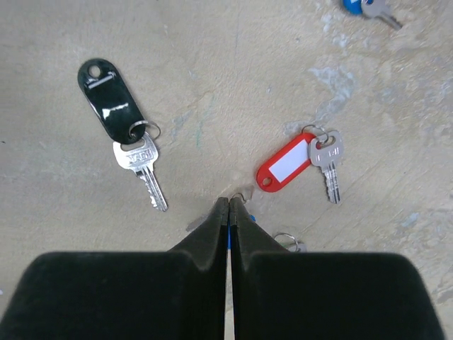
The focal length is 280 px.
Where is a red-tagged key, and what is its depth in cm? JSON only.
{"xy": [280, 169], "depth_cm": 18.0}
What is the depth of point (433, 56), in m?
0.176
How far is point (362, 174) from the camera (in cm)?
19.5
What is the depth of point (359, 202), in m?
0.202
